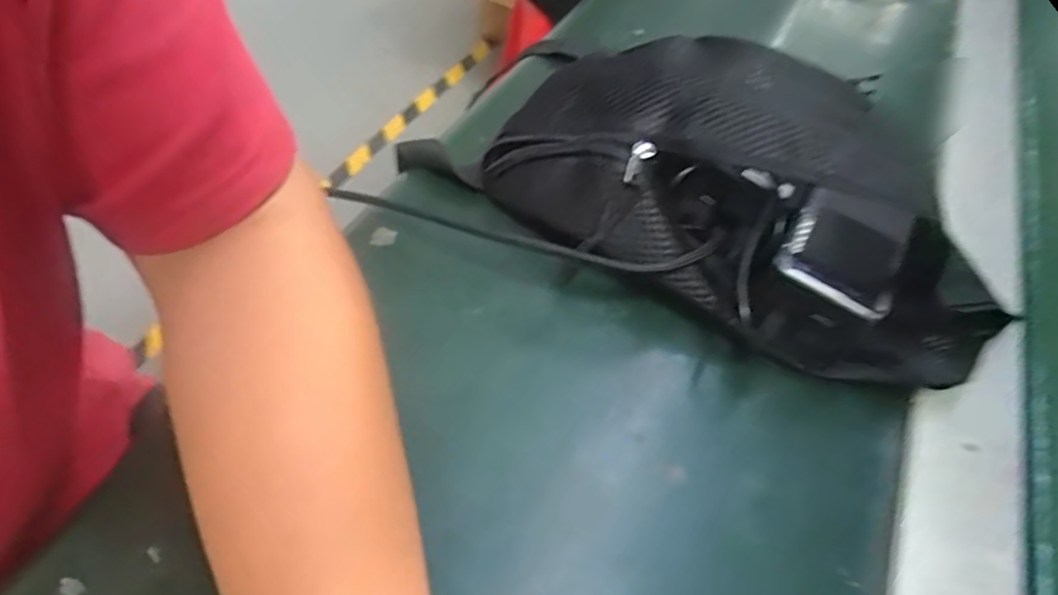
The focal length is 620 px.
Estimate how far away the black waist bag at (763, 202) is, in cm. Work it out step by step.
Edge pixels: (397, 149), (1009, 319)
True size: about 34.6 cm
Size in the image = sqrt((1009 - 397)^2 + (319 - 149)^2) = 635 px
Distance from the camera = focal length * true size / size in the image = 620 * 34.6 / 635 = 33.8 cm
